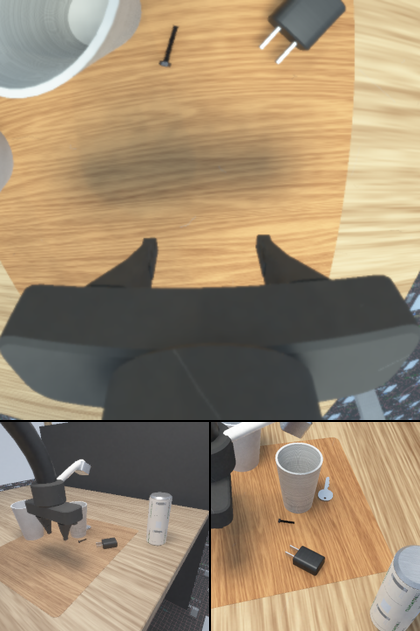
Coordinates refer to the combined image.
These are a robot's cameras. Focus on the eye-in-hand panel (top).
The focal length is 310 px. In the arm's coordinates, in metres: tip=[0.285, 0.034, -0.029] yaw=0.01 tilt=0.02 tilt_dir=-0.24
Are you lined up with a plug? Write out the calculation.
Plug: at (303, 22)
Where the gripper would land: (203, 184)
Gap right in the image ≈ 0.057 m
Gap up in the image ≈ 0.106 m
Image right, in the arm's axes = (cos(yaw), sin(yaw)) = (cos(0.01), sin(0.01)) = (1.000, 0.010)
Image up, in the arm's axes = (-sin(yaw), cos(yaw)) = (-0.010, 1.000)
Move = gap right · image right + gap up · image up = 0.057 · (1.000, 0.010) + 0.106 · (-0.010, 1.000) = (0.056, 0.107) m
Goal = tip + move = (0.285, 0.034) + (0.056, 0.107) = (0.341, 0.141) m
Distance to move = √(0.056² + 0.107²) = 0.121 m
Lined up (within 0.02 m)? 0.121 ≥ 0.02, so no
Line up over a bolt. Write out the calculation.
Bolt: at (169, 48)
Where the gripper would land: (203, 184)
Gap right in the image ≈ -0.016 m
Gap up in the image ≈ 0.091 m
Image right, in the arm's axes = (cos(yaw), sin(yaw)) = (cos(0.01), sin(0.01)) = (1.000, 0.010)
Image up, in the arm's axes = (-sin(yaw), cos(yaw)) = (-0.010, 1.000)
Move = gap right · image right + gap up · image up = -0.016 · (1.000, 0.010) + 0.091 · (-0.010, 1.000) = (-0.017, 0.091) m
Goal = tip + move = (0.285, 0.034) + (-0.017, 0.091) = (0.268, 0.125) m
Distance to move = √((-0.017)² + 0.091²) = 0.093 m
Already lined up (within 0.02 m)? 0.093 ≥ 0.02, so no
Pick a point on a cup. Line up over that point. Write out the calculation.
Cup: at (34, 40)
Where the gripper would land: (203, 184)
Gap right in the image ≈ -0.078 m
Gap up in the image ≈ 0.106 m
Image right, in the arm's axes = (cos(yaw), sin(yaw)) = (cos(0.01), sin(0.01)) = (1.000, 0.010)
Image up, in the arm's axes = (-sin(yaw), cos(yaw)) = (-0.010, 1.000)
Move = gap right · image right + gap up · image up = -0.078 · (1.000, 0.010) + 0.106 · (-0.010, 1.000) = (-0.079, 0.105) m
Goal = tip + move = (0.285, 0.034) + (-0.079, 0.105) = (0.206, 0.139) m
Distance to move = √((-0.079)² + 0.105²) = 0.131 m
Already lined up (within 0.02 m)? 0.131 ≥ 0.02, so no
